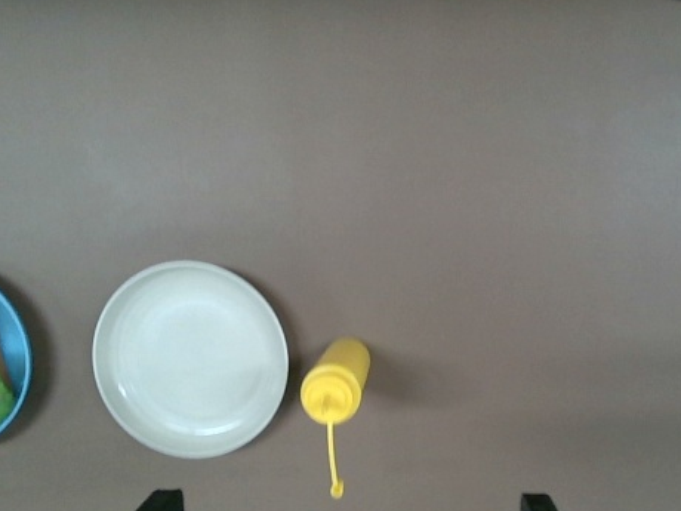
As far as I can tell, the spot at pixel x=141, y=431 is 595 millimetres from the camera.
The spot at pixel x=43, y=276 lies at roughly 625 millimetres from the camera.
The straight-line distance between the spot at pixel x=43, y=276 and the spot at pixel x=162, y=224 is 139 millimetres.
The camera is separated from the spot at pixel x=595, y=467 by 558 millimetres.
Straight-line distance, the spot at pixel x=0, y=388 to the spot at pixel x=45, y=379: 40 millimetres.
As far as I can tell, the spot at pixel x=162, y=224 is 606 millimetres from the camera.
